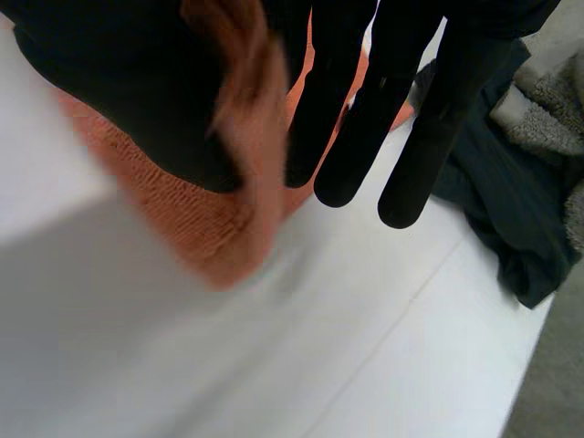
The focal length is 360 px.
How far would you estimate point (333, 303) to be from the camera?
0.759ft

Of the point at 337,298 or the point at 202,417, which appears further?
the point at 337,298

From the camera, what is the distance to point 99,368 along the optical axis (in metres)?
0.166

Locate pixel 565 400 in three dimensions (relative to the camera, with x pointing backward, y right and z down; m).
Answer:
(-0.861, 0.667, 0.445)

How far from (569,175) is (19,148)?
15.24 inches

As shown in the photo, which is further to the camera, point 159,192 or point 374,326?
point 374,326

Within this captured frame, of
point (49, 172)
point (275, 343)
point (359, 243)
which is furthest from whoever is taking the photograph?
point (359, 243)

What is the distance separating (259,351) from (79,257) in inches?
4.10

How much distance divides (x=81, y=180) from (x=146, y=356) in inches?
3.65

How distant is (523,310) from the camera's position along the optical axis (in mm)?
335

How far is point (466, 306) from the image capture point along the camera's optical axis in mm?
298

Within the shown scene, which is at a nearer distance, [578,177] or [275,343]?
[275,343]

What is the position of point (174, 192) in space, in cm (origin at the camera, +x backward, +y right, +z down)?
(-19.3, -6.1, -1.3)

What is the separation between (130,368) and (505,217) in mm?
284

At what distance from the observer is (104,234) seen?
0.579 feet

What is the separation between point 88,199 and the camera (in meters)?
0.175

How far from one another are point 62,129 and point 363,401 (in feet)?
0.755

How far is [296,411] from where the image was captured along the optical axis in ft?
0.664

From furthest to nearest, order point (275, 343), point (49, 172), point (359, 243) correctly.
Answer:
point (359, 243), point (275, 343), point (49, 172)

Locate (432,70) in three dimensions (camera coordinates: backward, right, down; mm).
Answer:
(-295, 118, -120)

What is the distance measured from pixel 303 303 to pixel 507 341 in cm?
21.2

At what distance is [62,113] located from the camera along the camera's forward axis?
7.10 inches

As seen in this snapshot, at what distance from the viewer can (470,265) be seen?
31.6 centimetres
